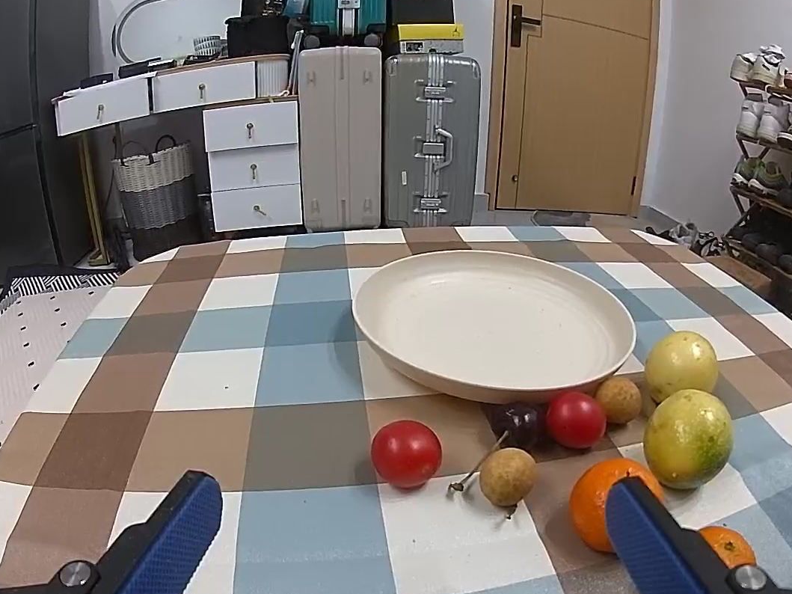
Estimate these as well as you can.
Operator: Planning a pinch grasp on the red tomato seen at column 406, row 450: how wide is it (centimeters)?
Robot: 3.2 cm
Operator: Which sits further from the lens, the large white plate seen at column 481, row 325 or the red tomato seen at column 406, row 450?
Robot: the large white plate
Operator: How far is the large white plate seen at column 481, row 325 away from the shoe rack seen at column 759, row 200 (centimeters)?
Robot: 174.9 cm
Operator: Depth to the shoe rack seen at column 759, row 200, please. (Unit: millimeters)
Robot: 1360 mm
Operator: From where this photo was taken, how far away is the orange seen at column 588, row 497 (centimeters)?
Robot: 17.5 cm
